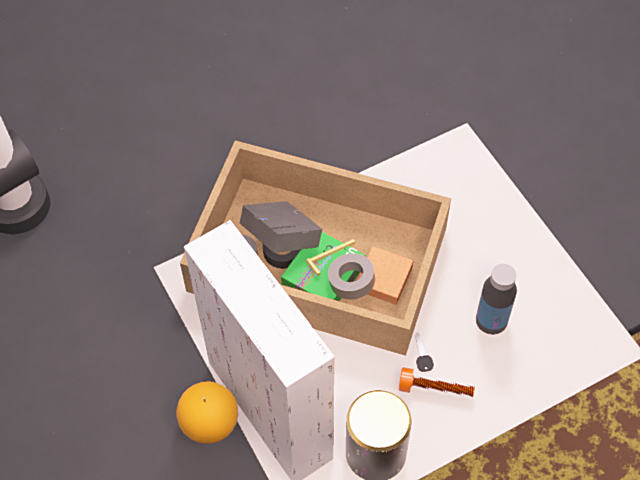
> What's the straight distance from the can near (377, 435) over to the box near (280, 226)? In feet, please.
1.0 feet.
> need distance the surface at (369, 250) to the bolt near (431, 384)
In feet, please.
0.7 feet.
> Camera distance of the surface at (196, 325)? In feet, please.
4.8 feet.
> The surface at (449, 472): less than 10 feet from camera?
Yes.
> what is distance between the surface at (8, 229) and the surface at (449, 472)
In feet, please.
3.4 feet.
